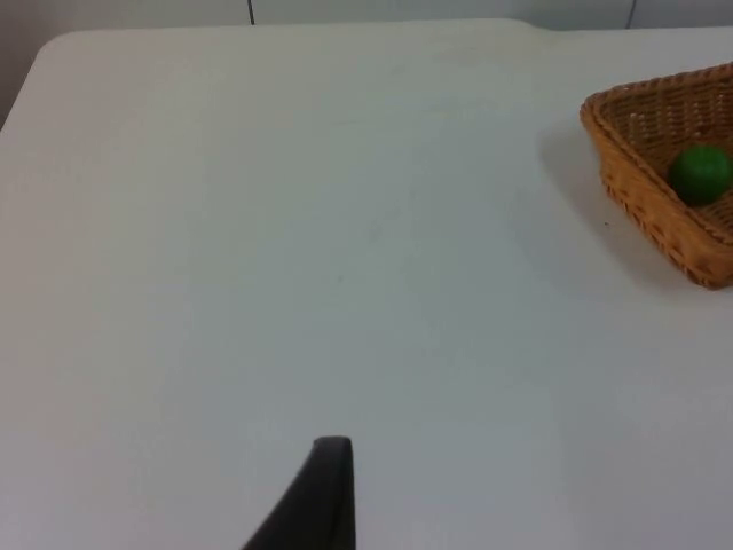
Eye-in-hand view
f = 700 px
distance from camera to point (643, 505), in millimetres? 402 mm
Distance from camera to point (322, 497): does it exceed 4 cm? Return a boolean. true
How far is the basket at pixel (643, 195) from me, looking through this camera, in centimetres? 49.9 cm
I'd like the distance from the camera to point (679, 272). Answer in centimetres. 51.4 cm
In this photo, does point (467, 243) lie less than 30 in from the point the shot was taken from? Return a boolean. true
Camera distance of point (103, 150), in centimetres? 60.8 cm
